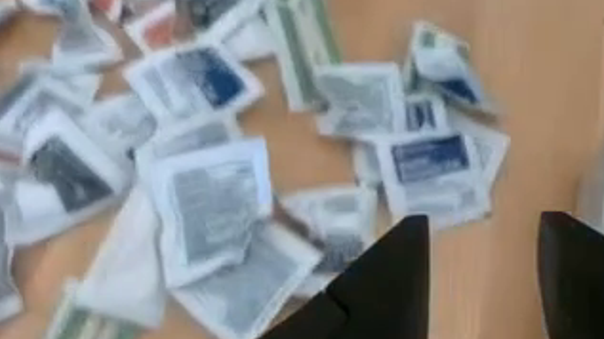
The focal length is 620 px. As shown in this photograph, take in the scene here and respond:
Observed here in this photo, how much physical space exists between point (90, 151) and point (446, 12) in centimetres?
20.0

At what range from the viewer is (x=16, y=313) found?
27.6 centimetres

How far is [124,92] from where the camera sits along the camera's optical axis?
323mm

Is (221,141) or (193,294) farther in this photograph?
(221,141)

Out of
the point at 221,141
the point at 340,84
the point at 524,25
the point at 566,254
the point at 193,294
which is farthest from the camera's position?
the point at 524,25

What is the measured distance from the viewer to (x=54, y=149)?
0.294 meters

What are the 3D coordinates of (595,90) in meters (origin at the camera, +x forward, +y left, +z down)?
(0.322, -0.164, -0.044)

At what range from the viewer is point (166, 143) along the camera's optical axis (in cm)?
29.6

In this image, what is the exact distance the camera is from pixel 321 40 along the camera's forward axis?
33.6cm

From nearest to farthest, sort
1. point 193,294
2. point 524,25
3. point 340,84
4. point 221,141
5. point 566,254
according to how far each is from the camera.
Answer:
point 566,254
point 193,294
point 221,141
point 340,84
point 524,25

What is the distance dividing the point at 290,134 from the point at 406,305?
0.794 ft

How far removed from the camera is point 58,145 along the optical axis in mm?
295

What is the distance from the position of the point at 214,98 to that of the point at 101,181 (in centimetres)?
6.2

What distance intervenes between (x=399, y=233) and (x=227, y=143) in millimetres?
204

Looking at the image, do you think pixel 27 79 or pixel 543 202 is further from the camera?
pixel 27 79

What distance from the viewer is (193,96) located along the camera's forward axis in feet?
1.027

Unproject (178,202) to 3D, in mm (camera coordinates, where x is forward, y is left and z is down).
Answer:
(285, 52, 14)

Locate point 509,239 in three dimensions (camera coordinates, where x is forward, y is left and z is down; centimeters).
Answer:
(28.5, -9.9, 3.4)

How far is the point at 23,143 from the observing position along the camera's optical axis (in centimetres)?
30.4

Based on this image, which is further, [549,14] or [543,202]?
[549,14]

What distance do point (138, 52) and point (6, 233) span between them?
0.344 ft

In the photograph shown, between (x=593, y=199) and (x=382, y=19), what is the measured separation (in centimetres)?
15.7

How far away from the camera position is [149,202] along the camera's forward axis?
0.945ft
